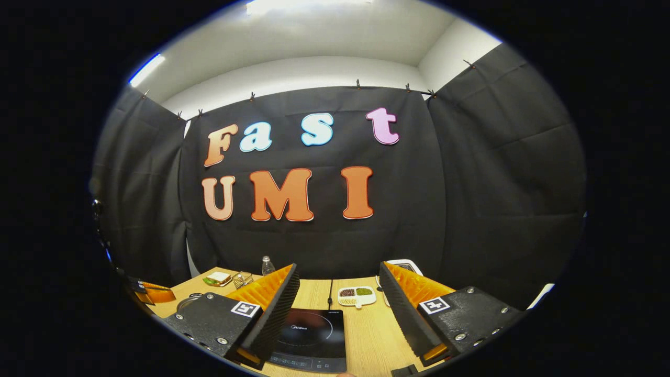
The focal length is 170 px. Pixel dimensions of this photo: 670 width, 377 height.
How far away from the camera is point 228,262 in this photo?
31.98 inches

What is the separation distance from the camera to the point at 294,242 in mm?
820

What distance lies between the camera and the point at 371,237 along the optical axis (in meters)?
0.821

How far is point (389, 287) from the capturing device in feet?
0.349

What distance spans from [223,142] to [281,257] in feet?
2.871

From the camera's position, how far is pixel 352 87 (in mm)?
913

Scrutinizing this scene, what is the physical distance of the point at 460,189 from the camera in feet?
2.352

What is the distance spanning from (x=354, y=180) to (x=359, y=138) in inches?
10.53

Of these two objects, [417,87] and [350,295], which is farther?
[417,87]

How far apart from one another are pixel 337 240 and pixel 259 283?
0.754m

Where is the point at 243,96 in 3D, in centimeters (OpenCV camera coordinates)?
(-76.2, -90.4, 99.5)

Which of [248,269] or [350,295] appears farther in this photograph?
[248,269]

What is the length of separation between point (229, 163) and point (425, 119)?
127.0 centimetres

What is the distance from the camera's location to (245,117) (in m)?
0.881

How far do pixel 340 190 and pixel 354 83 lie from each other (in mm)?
937

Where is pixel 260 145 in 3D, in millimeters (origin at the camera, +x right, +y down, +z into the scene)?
(-432, -308, 865)

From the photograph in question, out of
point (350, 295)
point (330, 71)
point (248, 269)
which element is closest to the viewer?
point (350, 295)

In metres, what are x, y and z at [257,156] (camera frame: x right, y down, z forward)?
(-0.442, -0.232, 0.857)

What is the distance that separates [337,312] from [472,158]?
981mm

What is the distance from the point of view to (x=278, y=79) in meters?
1.012

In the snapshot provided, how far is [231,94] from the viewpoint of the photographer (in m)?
1.010

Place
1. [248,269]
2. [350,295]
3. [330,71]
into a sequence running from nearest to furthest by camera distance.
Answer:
[350,295], [248,269], [330,71]

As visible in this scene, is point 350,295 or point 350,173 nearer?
point 350,295
